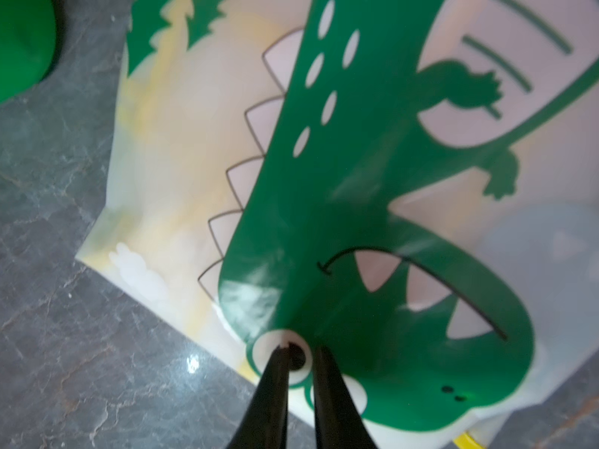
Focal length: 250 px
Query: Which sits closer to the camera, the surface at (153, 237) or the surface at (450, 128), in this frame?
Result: the surface at (450, 128)
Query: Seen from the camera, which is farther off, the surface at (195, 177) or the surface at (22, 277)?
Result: the surface at (22, 277)
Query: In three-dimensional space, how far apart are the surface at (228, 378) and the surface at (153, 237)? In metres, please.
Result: 0.099 m
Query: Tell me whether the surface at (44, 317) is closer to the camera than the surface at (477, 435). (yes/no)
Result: no
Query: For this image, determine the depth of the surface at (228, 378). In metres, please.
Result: 0.160 m
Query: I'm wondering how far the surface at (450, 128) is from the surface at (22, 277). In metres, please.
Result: 0.268 m
